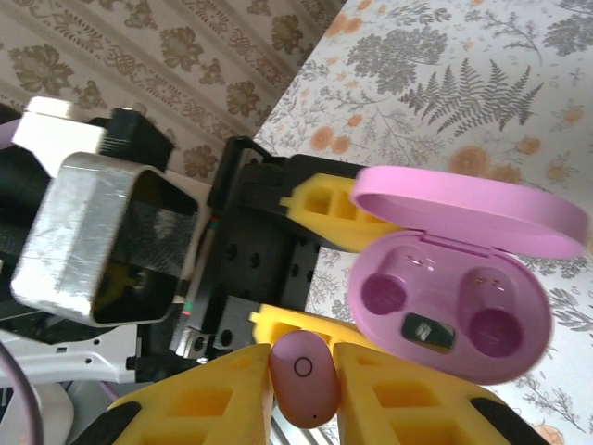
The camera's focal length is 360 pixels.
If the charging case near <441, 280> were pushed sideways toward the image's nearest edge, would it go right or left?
right

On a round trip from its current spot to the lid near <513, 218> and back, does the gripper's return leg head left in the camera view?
yes

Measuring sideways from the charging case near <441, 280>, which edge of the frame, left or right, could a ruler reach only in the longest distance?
left

